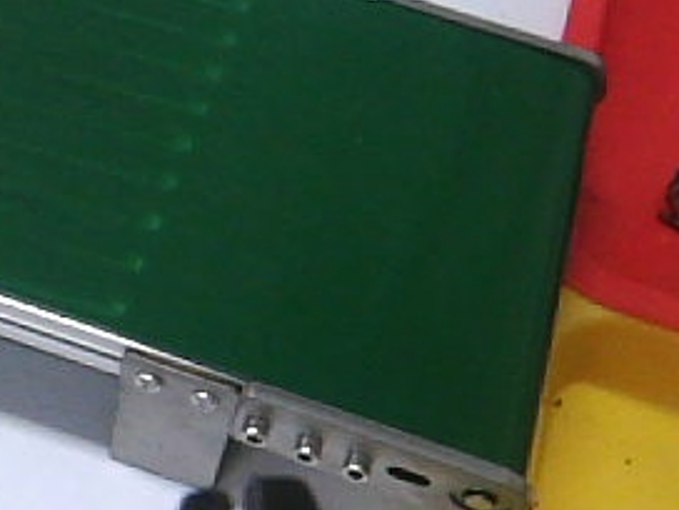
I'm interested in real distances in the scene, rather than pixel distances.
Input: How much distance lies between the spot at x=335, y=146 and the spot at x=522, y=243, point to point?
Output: Roughly 62 mm.
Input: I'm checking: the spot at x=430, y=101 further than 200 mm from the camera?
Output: yep
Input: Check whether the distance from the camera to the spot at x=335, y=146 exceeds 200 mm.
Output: yep
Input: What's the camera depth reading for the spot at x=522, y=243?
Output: It's roughly 362 mm from the lens.
